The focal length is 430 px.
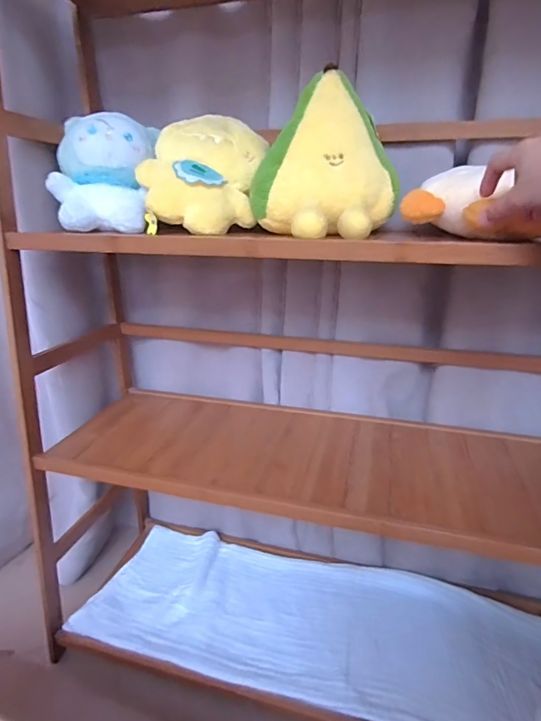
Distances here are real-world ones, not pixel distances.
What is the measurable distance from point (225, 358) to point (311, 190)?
0.398m

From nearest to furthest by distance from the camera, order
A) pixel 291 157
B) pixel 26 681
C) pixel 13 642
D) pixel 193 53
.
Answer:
1. pixel 291 157
2. pixel 26 681
3. pixel 193 53
4. pixel 13 642

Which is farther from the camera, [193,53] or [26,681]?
[193,53]

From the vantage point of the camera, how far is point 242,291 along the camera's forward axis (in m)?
0.787

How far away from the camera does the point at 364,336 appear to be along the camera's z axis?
2.494 feet

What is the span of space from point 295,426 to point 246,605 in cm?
37.5

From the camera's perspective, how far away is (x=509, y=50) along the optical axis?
0.575m

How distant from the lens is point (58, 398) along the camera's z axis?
2.698 ft

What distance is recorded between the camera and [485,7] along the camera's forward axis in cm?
58.3

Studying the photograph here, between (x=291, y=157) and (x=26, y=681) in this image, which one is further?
(x=26, y=681)

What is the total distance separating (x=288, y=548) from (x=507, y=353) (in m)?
0.612

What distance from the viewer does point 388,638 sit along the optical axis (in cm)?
75.6

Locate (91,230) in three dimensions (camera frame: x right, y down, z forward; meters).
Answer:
(-0.264, -0.192, 0.633)

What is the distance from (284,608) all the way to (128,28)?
1060mm

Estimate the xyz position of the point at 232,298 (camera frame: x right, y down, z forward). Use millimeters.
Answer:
(-70, -116, 799)

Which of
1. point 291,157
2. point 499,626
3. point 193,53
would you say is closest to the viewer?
point 291,157

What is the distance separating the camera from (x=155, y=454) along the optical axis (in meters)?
0.704

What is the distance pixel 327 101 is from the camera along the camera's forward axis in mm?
535

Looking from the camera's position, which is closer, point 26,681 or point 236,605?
point 26,681

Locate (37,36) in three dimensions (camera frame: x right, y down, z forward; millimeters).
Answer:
(-346, -480, 635)

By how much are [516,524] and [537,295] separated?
0.332 m

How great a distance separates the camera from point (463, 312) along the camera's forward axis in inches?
28.18

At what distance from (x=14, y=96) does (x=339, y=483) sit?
2.322 feet
